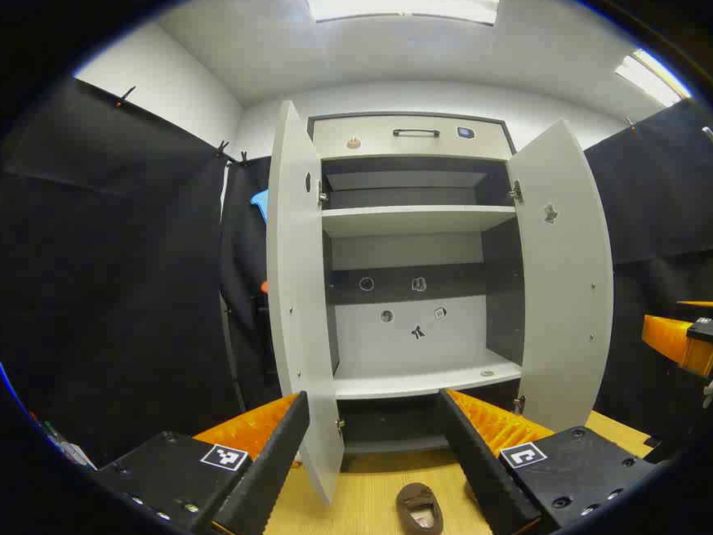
sensor-to-shoe cabinet near x=414, y=260 distance (cm):
76.0
the spot at x=577, y=301 camera distance (cm):
30.5
depth at the spot at x=568, y=130 (cm):
26.4
straight-line distance the shoe cabinet near x=414, y=260 to the spot at x=182, y=278 (cm):
79.7
the spot at x=428, y=207 z distance from camera (cm):
52.5
